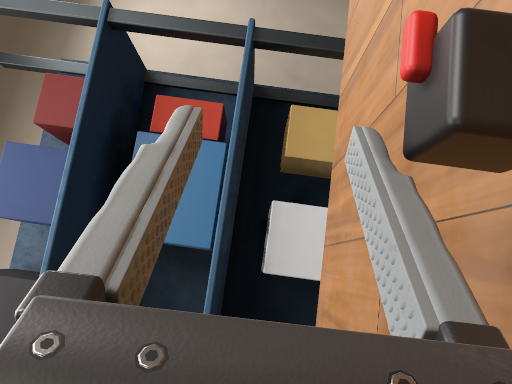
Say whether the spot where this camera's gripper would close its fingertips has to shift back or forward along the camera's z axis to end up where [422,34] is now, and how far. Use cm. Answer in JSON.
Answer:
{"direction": "back", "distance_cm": 3.6}

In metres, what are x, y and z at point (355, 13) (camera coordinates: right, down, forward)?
(0.176, -0.317, 0.689)

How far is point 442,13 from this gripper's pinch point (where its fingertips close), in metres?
0.23

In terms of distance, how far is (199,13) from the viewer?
2601 millimetres

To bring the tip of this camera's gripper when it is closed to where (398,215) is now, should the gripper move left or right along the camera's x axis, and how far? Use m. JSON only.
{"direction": "right", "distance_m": 0.032}

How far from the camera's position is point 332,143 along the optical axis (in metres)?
1.54

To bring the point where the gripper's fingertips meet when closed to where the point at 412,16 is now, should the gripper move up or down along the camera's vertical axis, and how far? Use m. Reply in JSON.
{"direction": "up", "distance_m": 0.035}

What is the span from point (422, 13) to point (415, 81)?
0.02m

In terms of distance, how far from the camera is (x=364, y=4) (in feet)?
2.04

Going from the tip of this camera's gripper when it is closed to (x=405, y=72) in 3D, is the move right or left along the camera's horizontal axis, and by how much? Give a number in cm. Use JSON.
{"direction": "right", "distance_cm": 4.2}

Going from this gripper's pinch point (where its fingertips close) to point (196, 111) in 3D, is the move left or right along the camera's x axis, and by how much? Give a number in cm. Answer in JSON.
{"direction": "left", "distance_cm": 3.2}

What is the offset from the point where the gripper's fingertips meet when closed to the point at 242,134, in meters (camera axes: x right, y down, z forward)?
(-0.064, -0.211, 1.428)

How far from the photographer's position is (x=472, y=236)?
222mm

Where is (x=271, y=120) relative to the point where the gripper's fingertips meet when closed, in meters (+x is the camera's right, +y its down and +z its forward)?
(0.069, -0.332, 1.772)

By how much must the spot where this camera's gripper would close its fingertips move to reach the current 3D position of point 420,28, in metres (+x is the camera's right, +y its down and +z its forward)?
(0.047, -0.030, -0.036)

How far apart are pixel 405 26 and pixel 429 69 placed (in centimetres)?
2.0

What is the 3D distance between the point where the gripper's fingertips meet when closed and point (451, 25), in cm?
7.5

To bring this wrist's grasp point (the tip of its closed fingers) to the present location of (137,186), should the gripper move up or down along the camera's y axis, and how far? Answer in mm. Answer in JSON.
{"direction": "down", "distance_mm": 23}

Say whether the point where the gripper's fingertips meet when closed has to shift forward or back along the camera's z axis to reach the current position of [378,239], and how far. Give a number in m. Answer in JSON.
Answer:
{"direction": "back", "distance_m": 0.052}
